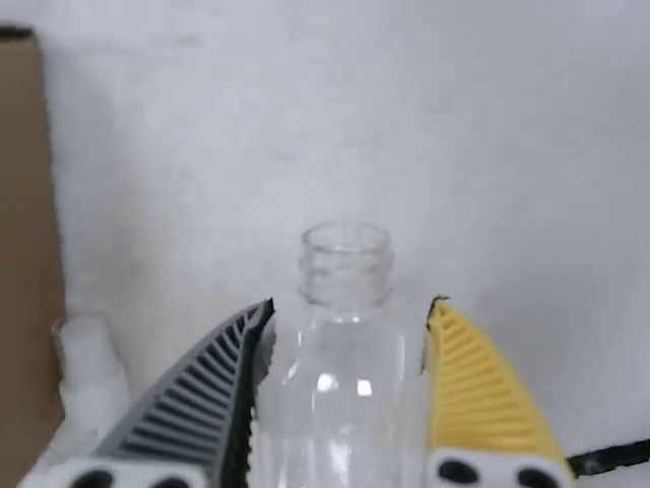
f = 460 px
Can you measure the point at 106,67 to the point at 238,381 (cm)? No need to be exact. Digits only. 11
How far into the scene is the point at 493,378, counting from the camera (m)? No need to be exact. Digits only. 0.10
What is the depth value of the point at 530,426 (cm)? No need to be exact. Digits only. 9
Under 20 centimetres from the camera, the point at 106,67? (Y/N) Y
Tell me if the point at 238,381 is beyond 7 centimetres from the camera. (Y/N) Y
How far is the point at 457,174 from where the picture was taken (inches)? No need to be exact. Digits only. 6
